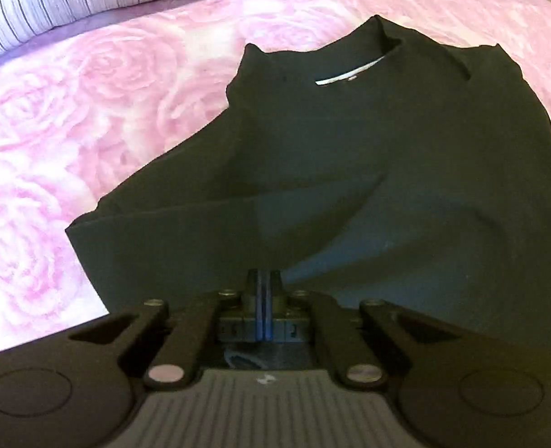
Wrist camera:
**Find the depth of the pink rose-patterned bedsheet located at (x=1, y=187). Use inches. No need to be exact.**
7 inches or so.

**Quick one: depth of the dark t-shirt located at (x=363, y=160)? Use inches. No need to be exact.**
It's 8 inches away.

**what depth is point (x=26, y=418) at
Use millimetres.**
Depth: 42 millimetres.

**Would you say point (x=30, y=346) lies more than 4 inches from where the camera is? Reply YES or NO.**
NO

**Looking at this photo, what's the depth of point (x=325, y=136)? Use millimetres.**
It's 197 millimetres away.

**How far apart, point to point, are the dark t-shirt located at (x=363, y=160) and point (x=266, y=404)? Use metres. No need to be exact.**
I'd say 0.16 metres.

